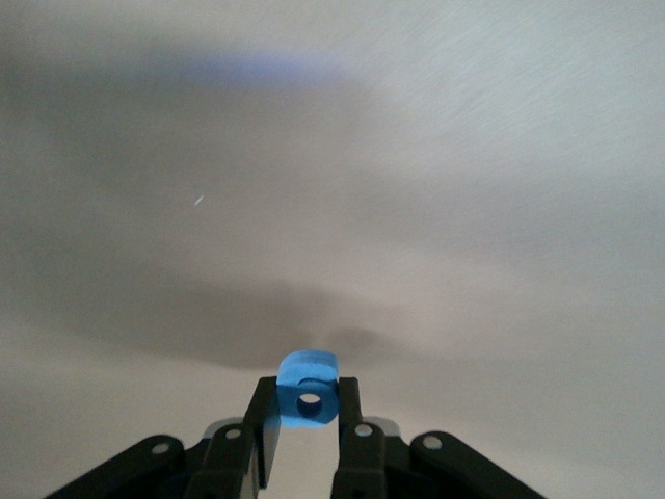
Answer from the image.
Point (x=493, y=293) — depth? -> About 17.6 cm.
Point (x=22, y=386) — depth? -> About 19.4 cm.
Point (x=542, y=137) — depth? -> About 15.0 cm.
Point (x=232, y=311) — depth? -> About 17.8 cm.
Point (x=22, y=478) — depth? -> About 21.9 cm.
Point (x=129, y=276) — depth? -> About 17.1 cm.
